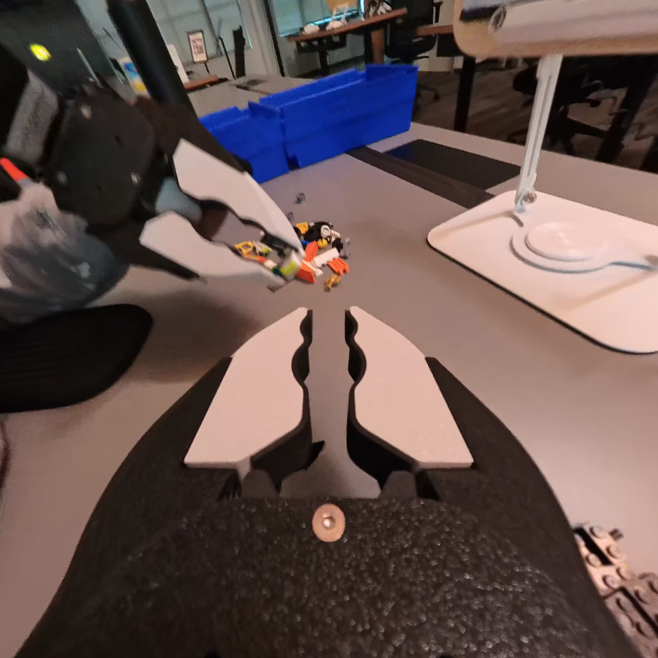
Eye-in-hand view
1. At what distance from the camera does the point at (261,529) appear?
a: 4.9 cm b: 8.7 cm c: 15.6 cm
a
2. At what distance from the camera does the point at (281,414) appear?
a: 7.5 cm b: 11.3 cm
a
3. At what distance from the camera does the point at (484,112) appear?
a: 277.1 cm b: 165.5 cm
a
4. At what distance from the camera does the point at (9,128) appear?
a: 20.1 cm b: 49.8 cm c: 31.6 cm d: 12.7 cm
d
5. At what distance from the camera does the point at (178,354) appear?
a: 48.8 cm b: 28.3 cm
b
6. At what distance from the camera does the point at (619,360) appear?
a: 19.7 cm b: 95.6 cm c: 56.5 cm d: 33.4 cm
a
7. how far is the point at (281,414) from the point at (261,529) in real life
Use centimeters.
2.9 cm
